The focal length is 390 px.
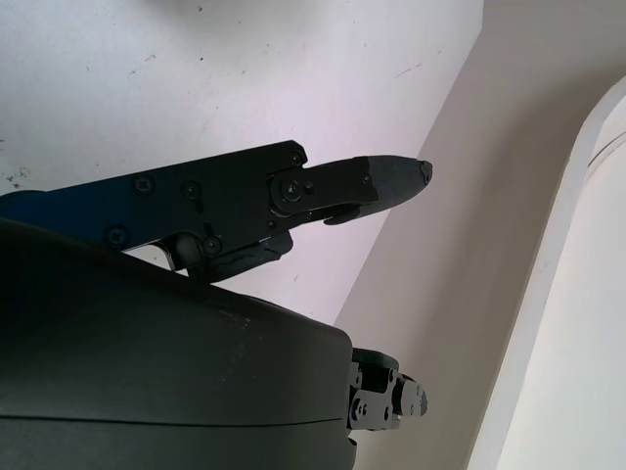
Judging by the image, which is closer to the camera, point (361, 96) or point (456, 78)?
point (361, 96)

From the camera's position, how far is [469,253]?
28.91 inches

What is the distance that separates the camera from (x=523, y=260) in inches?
28.55

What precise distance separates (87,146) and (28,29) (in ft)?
0.202

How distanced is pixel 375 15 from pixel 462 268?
46.4 cm

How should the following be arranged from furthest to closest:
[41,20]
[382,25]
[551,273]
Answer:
1. [551,273]
2. [382,25]
3. [41,20]

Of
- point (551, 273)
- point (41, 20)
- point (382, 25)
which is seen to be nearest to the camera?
point (41, 20)

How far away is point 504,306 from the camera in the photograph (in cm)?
69.5

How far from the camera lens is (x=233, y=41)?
29.1cm

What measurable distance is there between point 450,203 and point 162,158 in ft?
2.037

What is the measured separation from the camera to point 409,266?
28.78 inches

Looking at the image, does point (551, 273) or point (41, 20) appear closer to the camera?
point (41, 20)

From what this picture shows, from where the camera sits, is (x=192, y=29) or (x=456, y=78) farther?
(x=456, y=78)

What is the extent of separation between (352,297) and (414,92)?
380 mm

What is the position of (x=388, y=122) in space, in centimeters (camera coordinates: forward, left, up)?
(61.0, -10.7, 17.9)

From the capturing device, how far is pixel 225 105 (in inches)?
12.01

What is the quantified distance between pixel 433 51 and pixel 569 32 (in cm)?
44.3

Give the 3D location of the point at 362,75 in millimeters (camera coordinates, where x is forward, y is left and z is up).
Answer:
(488, -52, 203)

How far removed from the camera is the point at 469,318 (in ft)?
2.261

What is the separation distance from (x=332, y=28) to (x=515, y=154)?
56.2cm

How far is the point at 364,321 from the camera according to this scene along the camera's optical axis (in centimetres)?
70.3

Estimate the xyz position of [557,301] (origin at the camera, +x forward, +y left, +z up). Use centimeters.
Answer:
(74.1, -45.8, -12.7)

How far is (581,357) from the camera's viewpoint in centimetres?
71.0
